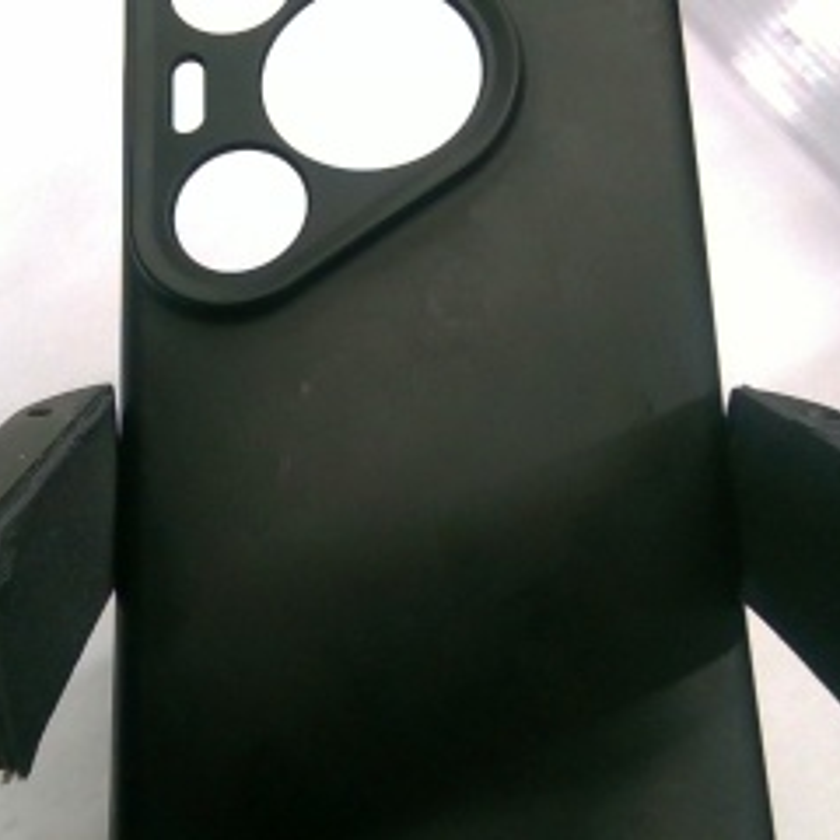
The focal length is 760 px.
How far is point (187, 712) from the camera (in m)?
0.091
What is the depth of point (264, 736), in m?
0.089
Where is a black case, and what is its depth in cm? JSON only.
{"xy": [435, 631], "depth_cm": 9.0}
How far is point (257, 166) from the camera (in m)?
0.101
